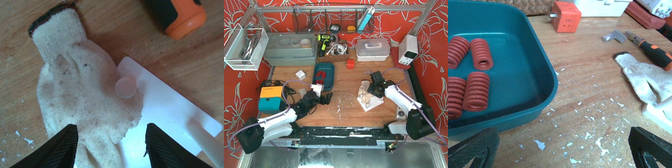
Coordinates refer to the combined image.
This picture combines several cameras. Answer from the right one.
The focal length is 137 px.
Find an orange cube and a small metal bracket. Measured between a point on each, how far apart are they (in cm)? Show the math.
Orange cube: pixel (565, 16), depth ~ 33.7 cm
Small metal bracket: pixel (615, 35), depth ~ 42.9 cm
Difference across the image ~ 16.1 cm
Depth difference = 42.9 - 33.7 = 9.2 cm
Distance = sqrt(difference across the image**2 + depth difference**2) = sqrt(16.1**2 + 9.2**2) = 18.5 cm
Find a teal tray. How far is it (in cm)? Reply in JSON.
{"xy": [544, 66], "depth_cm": 20.7}
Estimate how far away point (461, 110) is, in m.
0.177
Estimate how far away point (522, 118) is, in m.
0.157
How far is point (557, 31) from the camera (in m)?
0.368
